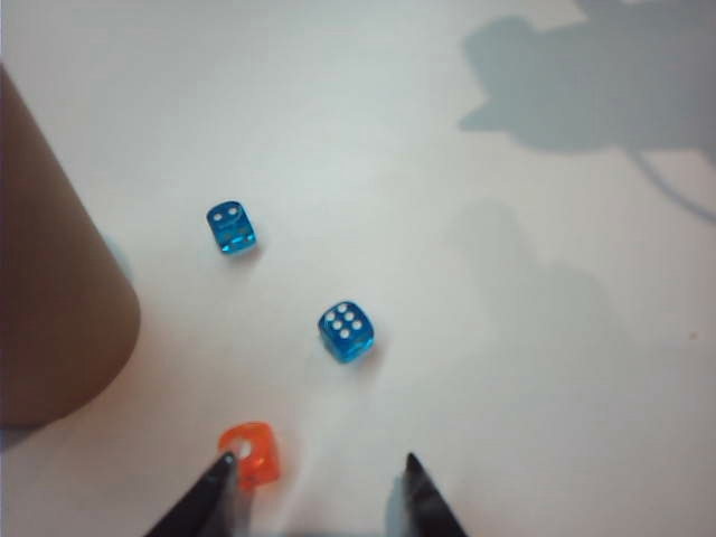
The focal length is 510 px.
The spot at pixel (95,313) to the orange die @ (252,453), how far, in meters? Straight line: 0.053 m.
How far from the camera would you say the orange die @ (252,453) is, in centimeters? 11.5 cm, roughly.
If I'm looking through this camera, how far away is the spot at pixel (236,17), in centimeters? Approximately 24.4 cm.
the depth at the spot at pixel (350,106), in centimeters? It's 20.1 cm away.
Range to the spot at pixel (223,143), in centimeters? It's about 19.4 cm away.
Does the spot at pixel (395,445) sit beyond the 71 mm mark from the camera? Yep.
